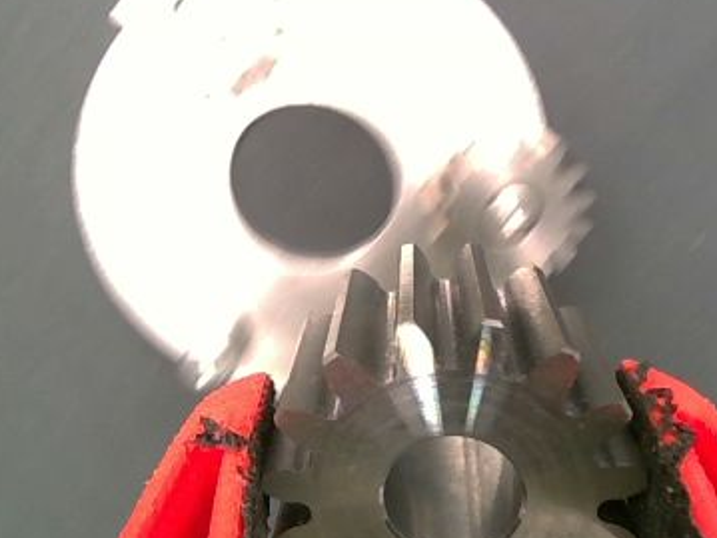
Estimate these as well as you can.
Say the depth of the smaller gear @ column 370, row 417. No need to be exact. -> The distance between the lens and the smaller gear @ column 370, row 417 is 8 centimeters.
Estimate how far from the lens the round silver plate @ column 170, row 177 is. No need to be exact. -> The distance between the lens and the round silver plate @ column 170, row 177 is 23 centimeters.
I want to know how far point column 286, row 343 is from the camera. No need to be exact. -> The distance from the camera to point column 286, row 343 is 24 centimeters.
Has point column 550, row 299 got more than 5 centimeters of space between it and the camera? (Y/N) -> Y
Please report the distance between the lens and point column 336, row 439. No need to be exact. -> The range from the camera to point column 336, row 439 is 8 centimeters.
Is point column 64, row 359 or point column 446, row 27 the nearer one? -> Between point column 64, row 359 and point column 446, row 27, the one that comes first in depth is point column 446, row 27.
Let me check the distance from point column 64, row 359 to the round silver plate @ column 170, row 177. No need to be exact. -> The round silver plate @ column 170, row 177 lies at a distance from point column 64, row 359 of about 7 centimeters.
Which is the closer of the two, point column 62, row 175 or point column 540, row 423? -> Comparing point column 62, row 175 and point column 540, row 423, the smaller distance from the camera belongs to point column 540, row 423.
